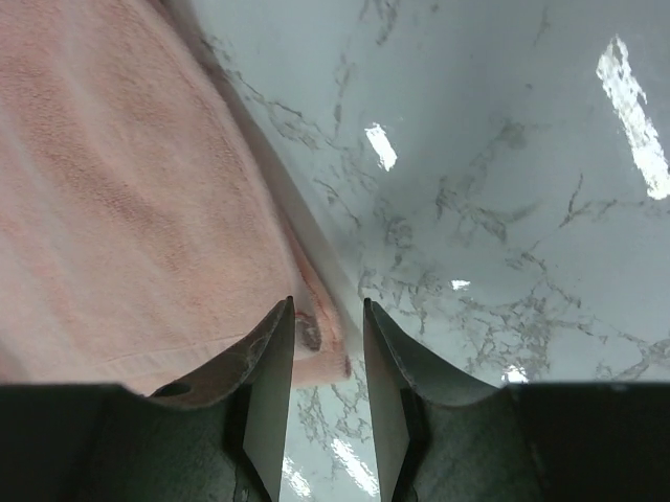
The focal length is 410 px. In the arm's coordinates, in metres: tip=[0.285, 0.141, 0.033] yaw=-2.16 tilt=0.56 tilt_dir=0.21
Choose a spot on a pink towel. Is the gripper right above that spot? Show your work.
Pink towel: pixel (150, 250)
Going straight down, the gripper lands at: (350, 280)
Error right in the image ≈ -0.098 m
Error up in the image ≈ -0.002 m
Image right, in the arm's axes = (cos(yaw), sin(yaw)) = (cos(-2.16), sin(-2.16)) = (-0.556, -0.831)
Image up, in the arm's axes = (-sin(yaw), cos(yaw)) = (0.831, -0.556)
Move = error right · image right + error up · image up = -0.098 · (-0.556, -0.831) + (-0.002) · (0.831, -0.556) = (0.053, 0.083) m
Goal = tip + move = (0.285, 0.141) + (0.053, 0.083) = (0.338, 0.224) m
Length of the move = √(0.053² + 0.083²) = 0.098 m
Lined up (within 0.02 m)? 0.098 ≥ 0.02, so no
